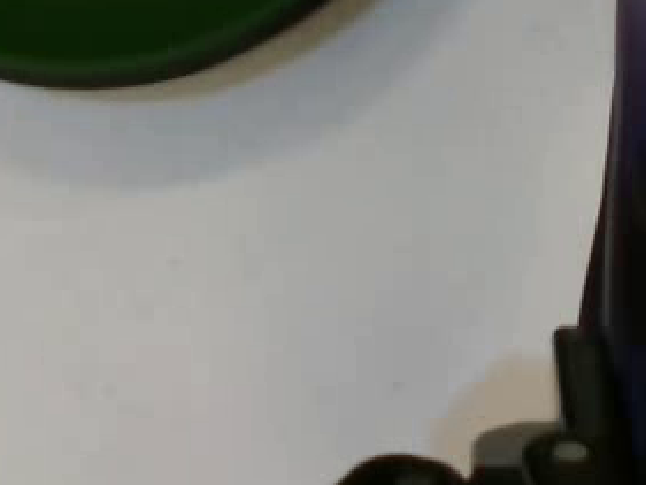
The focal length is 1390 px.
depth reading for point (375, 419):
34.7 cm
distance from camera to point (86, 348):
37.8 cm
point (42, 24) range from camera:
34.1 cm
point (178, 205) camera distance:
35.9 cm
